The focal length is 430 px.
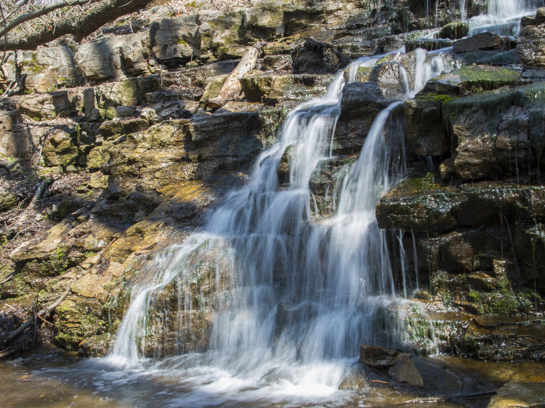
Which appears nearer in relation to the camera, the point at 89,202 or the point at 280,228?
the point at 280,228

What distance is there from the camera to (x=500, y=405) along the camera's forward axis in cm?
340

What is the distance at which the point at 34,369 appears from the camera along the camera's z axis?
5713 millimetres

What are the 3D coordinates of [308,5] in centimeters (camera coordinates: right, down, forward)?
(121, -668, 1454)

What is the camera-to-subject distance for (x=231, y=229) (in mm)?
7305

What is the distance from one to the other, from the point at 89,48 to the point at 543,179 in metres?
14.7

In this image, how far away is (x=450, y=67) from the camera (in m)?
8.95

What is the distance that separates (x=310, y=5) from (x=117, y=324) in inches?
489

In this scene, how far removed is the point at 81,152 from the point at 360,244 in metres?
9.04

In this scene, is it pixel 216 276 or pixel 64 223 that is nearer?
pixel 216 276

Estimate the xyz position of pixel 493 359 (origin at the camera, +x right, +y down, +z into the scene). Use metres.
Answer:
(2.24, 1.58, 4.41)

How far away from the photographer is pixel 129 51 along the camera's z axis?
48.7ft

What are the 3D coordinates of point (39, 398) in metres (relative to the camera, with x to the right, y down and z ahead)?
(-2.57, 2.15, 4.71)

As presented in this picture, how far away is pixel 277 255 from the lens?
6.49 m

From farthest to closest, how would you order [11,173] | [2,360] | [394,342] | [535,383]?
[11,173]
[2,360]
[394,342]
[535,383]

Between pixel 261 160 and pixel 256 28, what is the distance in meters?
7.70

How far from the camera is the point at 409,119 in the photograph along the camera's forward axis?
247 inches

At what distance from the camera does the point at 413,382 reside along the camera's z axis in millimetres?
4142

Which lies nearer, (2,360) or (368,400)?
(368,400)

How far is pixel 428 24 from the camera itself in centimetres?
1261

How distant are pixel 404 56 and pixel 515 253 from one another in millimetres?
5904

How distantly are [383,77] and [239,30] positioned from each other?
7.14 meters

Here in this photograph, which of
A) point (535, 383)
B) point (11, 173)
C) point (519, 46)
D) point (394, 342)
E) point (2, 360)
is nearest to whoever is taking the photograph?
point (535, 383)
